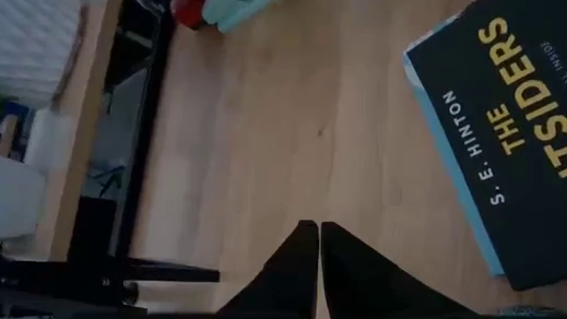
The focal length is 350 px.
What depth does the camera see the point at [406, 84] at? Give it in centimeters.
24.7 cm

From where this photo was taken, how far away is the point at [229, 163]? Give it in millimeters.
369 mm

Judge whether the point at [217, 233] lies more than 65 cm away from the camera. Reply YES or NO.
NO

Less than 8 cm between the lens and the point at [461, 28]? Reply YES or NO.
NO

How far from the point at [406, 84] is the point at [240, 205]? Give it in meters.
0.184 m

